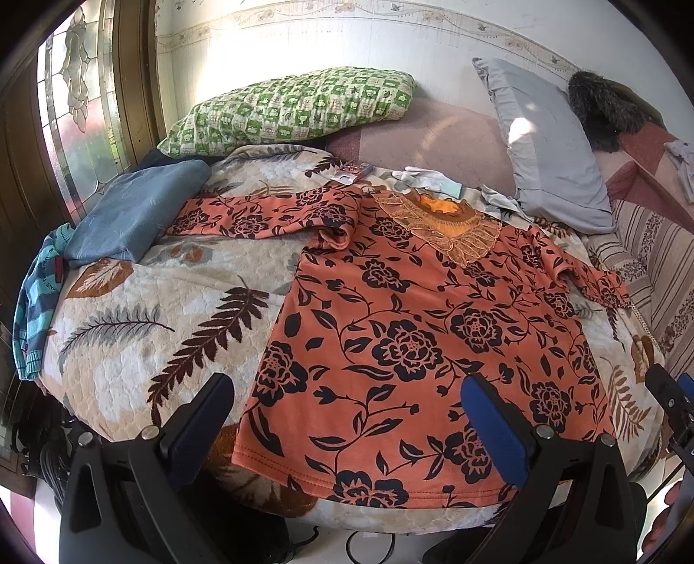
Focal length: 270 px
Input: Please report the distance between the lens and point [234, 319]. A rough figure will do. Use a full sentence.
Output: From the lens, point [234, 319] is about 0.30 metres away.
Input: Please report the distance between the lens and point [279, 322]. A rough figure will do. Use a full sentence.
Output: From the lens, point [279, 322] is about 0.29 metres away.
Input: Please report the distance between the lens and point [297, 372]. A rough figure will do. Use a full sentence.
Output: From the lens, point [297, 372] is about 0.26 metres away.
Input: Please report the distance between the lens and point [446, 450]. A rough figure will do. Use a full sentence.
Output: From the lens, point [446, 450] is about 0.21 metres away.
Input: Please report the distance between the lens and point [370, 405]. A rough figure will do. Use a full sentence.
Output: From the lens, point [370, 405] is about 0.24 metres away.
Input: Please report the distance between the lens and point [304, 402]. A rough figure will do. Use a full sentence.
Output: From the lens, point [304, 402] is about 0.24 metres away.
